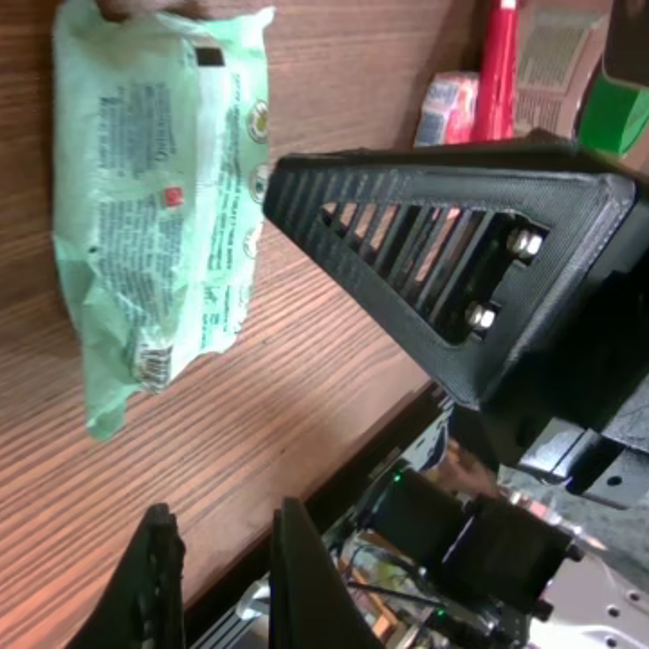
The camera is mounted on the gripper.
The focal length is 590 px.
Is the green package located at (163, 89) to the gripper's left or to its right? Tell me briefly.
Left, as far as I can tell.

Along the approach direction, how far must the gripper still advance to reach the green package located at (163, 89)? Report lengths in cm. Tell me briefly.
8.5 centimeters ahead.

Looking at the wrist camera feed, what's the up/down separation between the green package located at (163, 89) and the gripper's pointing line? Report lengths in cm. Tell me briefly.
I'd say 6.1 centimeters up.

